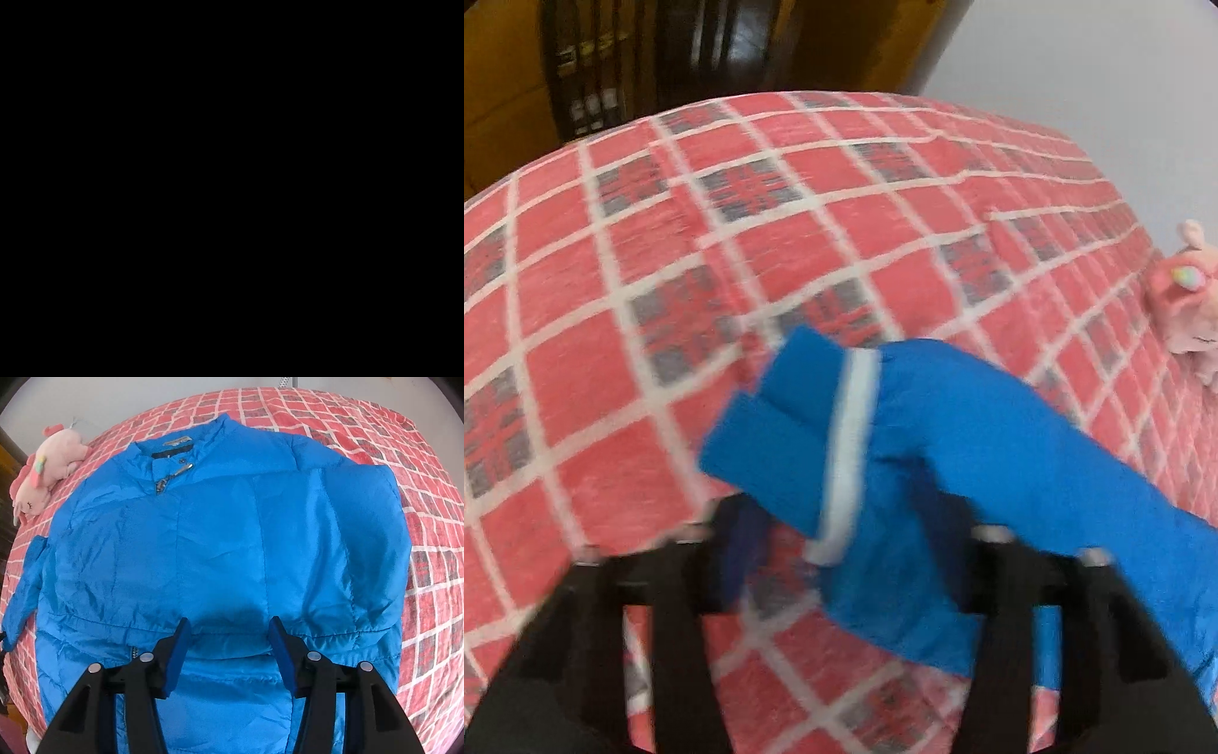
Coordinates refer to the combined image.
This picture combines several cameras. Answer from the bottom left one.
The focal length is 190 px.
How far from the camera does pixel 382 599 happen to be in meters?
0.101

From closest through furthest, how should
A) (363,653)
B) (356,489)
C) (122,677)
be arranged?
(122,677)
(363,653)
(356,489)

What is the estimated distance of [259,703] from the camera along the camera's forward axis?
9.7 centimetres

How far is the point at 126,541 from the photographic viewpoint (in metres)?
0.165

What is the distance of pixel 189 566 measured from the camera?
14.8cm

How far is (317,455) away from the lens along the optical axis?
0.547ft

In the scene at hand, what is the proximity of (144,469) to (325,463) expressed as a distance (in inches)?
8.65

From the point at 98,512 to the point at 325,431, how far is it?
1.143 feet

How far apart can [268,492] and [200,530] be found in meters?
0.071

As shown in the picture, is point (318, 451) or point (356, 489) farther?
point (318, 451)

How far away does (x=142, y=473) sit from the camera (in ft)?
0.654

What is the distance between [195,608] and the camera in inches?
5.26

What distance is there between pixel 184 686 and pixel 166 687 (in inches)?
2.24

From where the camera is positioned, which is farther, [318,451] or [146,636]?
[318,451]

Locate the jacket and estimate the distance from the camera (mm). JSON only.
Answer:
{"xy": [223, 549], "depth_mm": 148}

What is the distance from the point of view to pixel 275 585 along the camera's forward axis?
131mm

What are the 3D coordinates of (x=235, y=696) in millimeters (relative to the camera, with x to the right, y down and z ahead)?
(2, 87, 101)

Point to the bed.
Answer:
(435, 537)

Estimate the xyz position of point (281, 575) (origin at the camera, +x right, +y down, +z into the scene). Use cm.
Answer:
(3.6, 0.8, 13.3)

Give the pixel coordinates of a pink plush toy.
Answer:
(44, 467)
